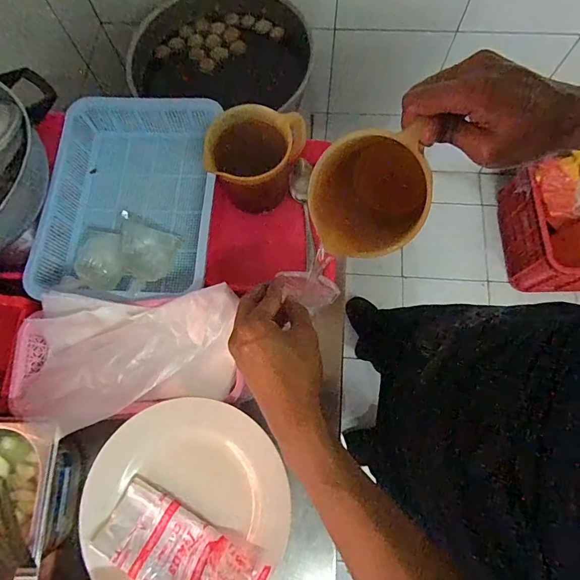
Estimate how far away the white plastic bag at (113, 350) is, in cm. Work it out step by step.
Endpoints: (23, 389), (234, 378)
True size ≈ 24.9 cm
Size in pixels = √((234 − 23)² + (389 − 378)²) = 211 px
Focal length ≈ 400 px
Distance = focal length × true size / size in pixels = 400 × 24.9 / 211 = 47.2 cm
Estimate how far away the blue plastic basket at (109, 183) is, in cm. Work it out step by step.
Endpoints: (128, 98), (130, 297)
True size ≈ 27.3 cm
Size in pixels = √((130 − 128)² + (297 − 98)²) = 199 px
Distance = focal length × true size / size in pixels = 400 × 27.3 / 199 = 54.9 cm
